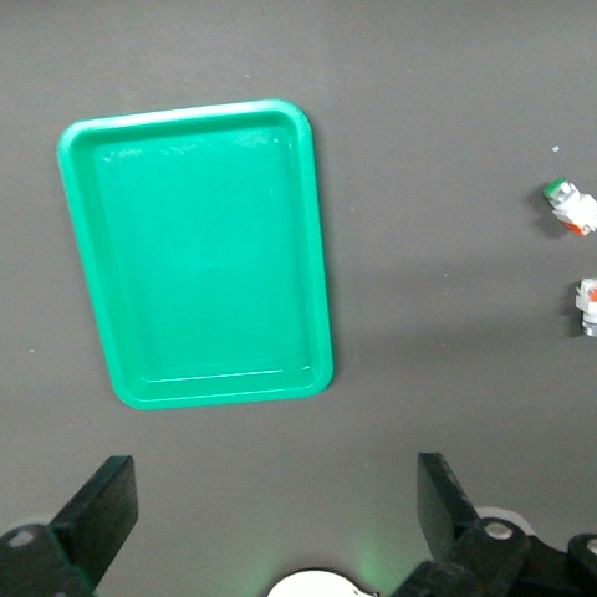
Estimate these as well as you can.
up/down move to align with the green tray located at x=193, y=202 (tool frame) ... up 142 mm
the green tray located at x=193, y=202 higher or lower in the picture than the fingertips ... higher
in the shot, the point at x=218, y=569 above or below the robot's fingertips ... below
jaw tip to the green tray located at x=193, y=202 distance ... 427 mm
